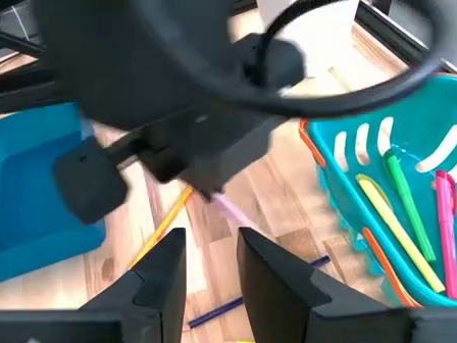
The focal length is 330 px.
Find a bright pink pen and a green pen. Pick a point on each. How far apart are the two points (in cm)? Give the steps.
Bright pink pen: at (446, 184), depth ≈ 34.6 cm
Green pen: at (394, 169), depth ≈ 37.2 cm
Offset across the image ≈ 4.2 cm
Depth offset = 37.2 − 34.6 = 2.6 cm
Straight-line distance = √(offset across the image² + depth offset²) = √(4.2² + 2.6²) = 4.9 cm
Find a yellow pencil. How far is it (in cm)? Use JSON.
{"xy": [366, 184], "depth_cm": 37.5}
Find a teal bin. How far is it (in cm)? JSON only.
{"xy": [15, 233], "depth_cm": 46.9}
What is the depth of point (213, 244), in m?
0.388
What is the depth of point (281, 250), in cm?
8.7
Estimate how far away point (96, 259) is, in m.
0.414
